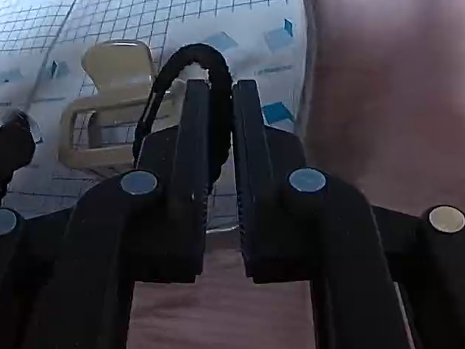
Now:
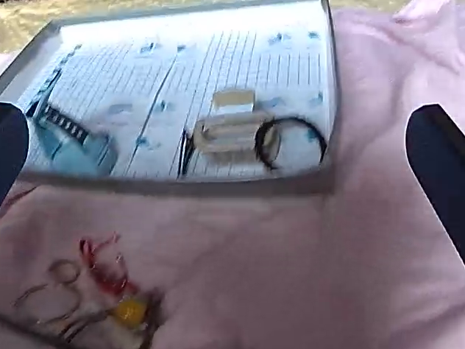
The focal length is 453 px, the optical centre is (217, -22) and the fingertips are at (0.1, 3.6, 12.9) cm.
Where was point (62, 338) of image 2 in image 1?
out of view
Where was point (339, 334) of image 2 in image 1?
out of view
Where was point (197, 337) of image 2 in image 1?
out of view
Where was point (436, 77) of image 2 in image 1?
out of view
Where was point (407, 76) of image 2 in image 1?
out of view
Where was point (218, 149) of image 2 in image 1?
[92, 160]
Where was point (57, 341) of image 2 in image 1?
out of view
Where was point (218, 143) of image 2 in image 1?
[93, 147]
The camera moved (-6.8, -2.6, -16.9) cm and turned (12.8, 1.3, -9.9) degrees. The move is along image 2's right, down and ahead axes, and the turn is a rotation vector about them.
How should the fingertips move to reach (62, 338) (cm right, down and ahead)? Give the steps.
Same point in image 1: out of view, so can't triangulate
Depth by eye ≈ 19.0 cm
Right of the camera ≈ -9.1 cm
Down from the camera ≈ 21.0 cm
From the fingertips = (right, down, depth) - fingertips = (-9.1, 21.0, 19.0) - (0.1, 3.6, 12.9) = (-9.2, 17.4, 6.1) cm
Is that point where the fingertips would close? no
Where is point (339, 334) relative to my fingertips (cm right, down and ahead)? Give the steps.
Same point in image 1: out of view, so can't triangulate
Depth by eye ≈ 17.7 cm
Right of the camera ≈ 6.4 cm
Down from the camera ≈ 18.7 cm
From the fingertips = (right, down, depth) - fingertips = (6.4, 18.7, 17.7) - (0.1, 3.6, 12.9) = (6.3, 15.1, 4.8) cm
Is that point where the fingertips would close? no
